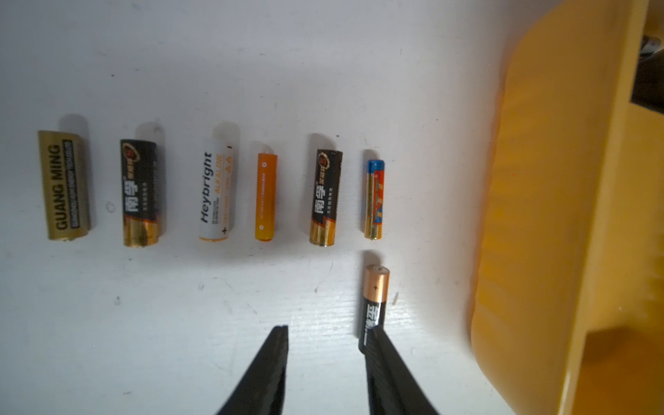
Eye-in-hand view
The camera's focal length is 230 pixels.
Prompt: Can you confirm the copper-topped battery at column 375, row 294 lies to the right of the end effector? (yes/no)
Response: yes

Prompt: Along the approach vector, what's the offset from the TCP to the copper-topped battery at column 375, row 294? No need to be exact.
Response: Approx. 3 centimetres.

